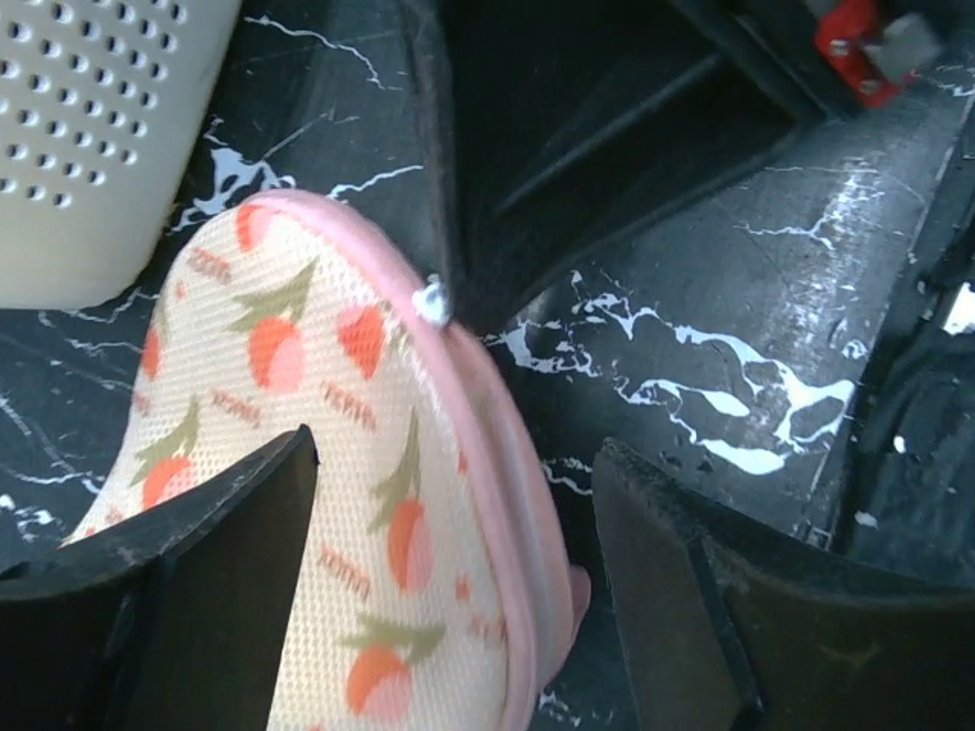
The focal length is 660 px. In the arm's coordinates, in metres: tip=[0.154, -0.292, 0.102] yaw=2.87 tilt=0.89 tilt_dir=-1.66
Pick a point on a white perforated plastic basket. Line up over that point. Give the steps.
White perforated plastic basket: pixel (15, 107)
Where the gripper would land: (450, 454)
Offset right in the picture ≈ -0.128 m
Offset up in the picture ≈ 0.093 m
Picture right, in the arm's axes = (cos(yaw), sin(yaw)) = (cos(2.87), sin(2.87)) = (-0.963, 0.268)
Picture up, in the arm's axes = (-sin(yaw), cos(yaw)) = (-0.268, -0.963)
Move = offset right · picture right + offset up · picture up = -0.128 · (-0.963, 0.268) + 0.093 · (-0.268, -0.963) = (0.098, -0.124) m
Target = tip + move = (0.154, -0.292) + (0.098, -0.124) = (0.252, -0.416) m
Length of the move = √(0.098² + (-0.124)²) = 0.158 m
Lined up already (within 0.02 m)? 0.158 ≥ 0.02, so no
